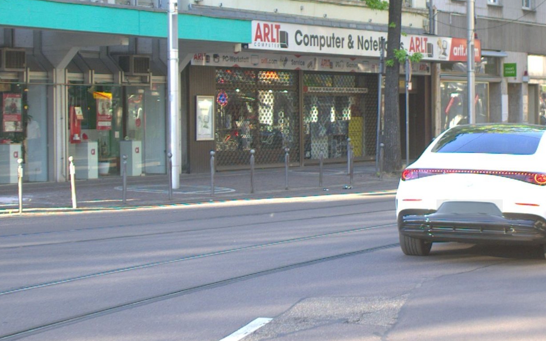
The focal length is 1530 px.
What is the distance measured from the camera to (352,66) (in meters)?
45.8

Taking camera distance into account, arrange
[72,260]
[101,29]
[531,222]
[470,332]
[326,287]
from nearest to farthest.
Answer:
[470,332] → [326,287] → [531,222] → [72,260] → [101,29]

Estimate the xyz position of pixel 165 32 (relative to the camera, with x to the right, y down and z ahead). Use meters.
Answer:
(-2.41, -3.09, 34.28)

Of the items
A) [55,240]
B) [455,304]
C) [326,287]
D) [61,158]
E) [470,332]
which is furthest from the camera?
[61,158]

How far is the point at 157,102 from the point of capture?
39.3m

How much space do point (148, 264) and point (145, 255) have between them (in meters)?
0.99

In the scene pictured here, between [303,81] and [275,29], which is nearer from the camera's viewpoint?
[275,29]

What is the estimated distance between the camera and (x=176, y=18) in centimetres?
3459

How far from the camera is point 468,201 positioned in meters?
15.3

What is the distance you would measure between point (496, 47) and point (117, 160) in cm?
2110

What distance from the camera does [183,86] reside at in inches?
1307

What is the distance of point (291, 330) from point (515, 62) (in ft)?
153

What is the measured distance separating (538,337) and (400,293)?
2.59 metres

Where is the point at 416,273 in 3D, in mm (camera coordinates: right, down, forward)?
(1416, 1006, 15077)

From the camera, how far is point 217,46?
126 ft

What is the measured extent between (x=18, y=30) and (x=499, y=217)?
68.9 feet

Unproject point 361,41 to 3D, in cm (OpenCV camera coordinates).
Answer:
(250, -359, 4275)

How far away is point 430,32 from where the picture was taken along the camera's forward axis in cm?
4641

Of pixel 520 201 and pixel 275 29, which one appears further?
pixel 275 29

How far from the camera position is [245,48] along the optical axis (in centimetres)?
3804

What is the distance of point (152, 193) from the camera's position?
1242 inches

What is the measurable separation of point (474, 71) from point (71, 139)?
2241 centimetres

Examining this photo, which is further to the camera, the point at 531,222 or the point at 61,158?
the point at 61,158
